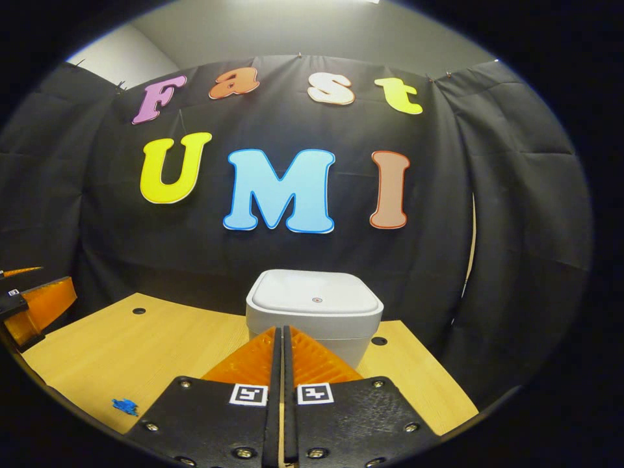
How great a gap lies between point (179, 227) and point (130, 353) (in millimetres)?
507

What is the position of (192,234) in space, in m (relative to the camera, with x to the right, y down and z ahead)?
(-0.412, -0.002, 0.627)

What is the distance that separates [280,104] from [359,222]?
0.570 meters

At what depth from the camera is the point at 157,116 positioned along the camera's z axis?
556 mm

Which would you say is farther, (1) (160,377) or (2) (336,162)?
(2) (336,162)

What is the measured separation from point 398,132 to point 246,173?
0.602 meters

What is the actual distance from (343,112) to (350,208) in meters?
0.419

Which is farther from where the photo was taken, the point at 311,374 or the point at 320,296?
the point at 320,296

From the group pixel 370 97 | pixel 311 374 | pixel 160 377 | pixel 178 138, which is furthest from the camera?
pixel 370 97

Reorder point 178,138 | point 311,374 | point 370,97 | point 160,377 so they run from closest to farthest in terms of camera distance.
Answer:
point 311,374 < point 160,377 < point 178,138 < point 370,97

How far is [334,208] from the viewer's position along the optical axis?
2.167ft

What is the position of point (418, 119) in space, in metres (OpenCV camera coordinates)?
(0.483, -0.554, 0.672)

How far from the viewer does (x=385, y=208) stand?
27.20 inches

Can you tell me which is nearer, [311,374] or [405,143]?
[311,374]

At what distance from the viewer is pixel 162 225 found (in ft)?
1.992

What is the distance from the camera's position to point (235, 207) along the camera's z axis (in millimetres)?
626

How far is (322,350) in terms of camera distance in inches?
4.38

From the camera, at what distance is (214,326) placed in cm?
50.7

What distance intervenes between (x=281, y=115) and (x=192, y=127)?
34.3 cm

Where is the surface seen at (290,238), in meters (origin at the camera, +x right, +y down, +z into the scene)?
(-0.069, 0.015, 0.658)

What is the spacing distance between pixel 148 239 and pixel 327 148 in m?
0.758

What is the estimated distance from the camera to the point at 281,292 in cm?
29.2

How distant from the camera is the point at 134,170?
1.806 feet
